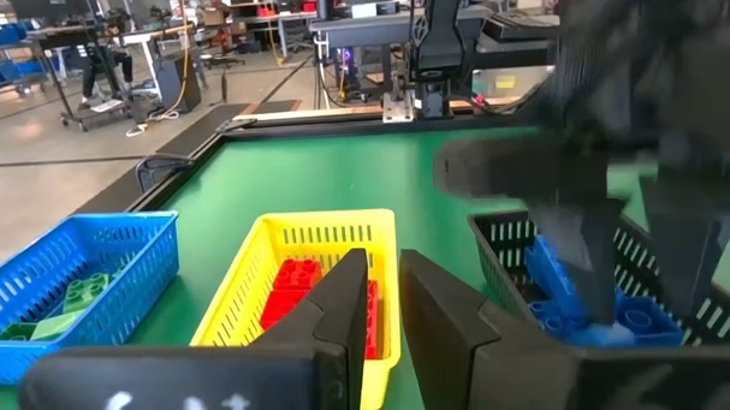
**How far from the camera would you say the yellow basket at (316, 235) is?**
Its depth is about 331 mm.

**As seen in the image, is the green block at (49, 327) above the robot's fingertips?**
No.

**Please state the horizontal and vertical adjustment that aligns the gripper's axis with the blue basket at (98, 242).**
To line the gripper up with the blue basket at (98, 242) in its own frame, it should move 254 mm to the left and 113 mm down.

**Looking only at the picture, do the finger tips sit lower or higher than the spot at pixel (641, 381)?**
The finger tips are higher in the picture.

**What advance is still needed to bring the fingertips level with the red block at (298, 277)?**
The red block at (298, 277): 173 mm.

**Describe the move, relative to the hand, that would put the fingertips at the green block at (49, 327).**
That's 222 mm to the left, 124 mm down and 127 mm forward.

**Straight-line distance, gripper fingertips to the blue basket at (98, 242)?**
roughly 367 mm

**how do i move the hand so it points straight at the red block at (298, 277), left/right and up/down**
Translate 50 mm to the left and 110 mm down.

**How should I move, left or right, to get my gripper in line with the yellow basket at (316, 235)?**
Should be left.

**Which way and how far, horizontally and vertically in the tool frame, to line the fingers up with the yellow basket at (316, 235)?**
To center the yellow basket at (316, 235) on the tool axis, the gripper moves 38 mm to the left and 87 mm down.

